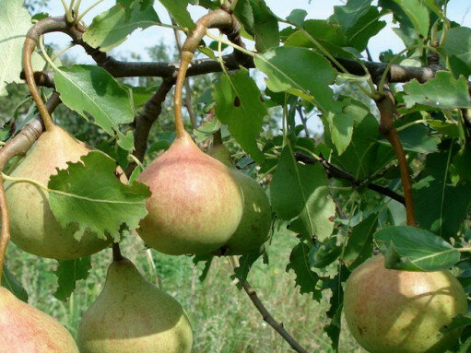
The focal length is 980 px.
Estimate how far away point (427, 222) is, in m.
0.554
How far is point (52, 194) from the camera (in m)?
0.447
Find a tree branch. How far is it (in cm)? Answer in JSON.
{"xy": [202, 67], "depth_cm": 57.0}
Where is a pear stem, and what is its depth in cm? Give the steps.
Position in the image: (189, 52)
Edge pixels: (177, 138), (219, 8)
Apparent size = sqrt((219 - 177)^2 + (138 - 8)^2) = 137 px
Actual size ≈ 6.7 cm
Distance from the camera = focal length * actual size / apparent size = 980 * 6.7 / 137 = 47.9 cm
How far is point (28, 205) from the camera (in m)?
0.454
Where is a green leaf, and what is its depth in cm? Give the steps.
Position in the image: (308, 86)
Edge pixels: (273, 49), (351, 135)
Apparent size = sqrt((351 - 273)^2 + (135 - 49)^2) = 116 px
Actual size ≈ 5.6 cm
Distance from the camera = focal length * actual size / apparent size = 980 * 5.6 / 116 = 47.3 cm
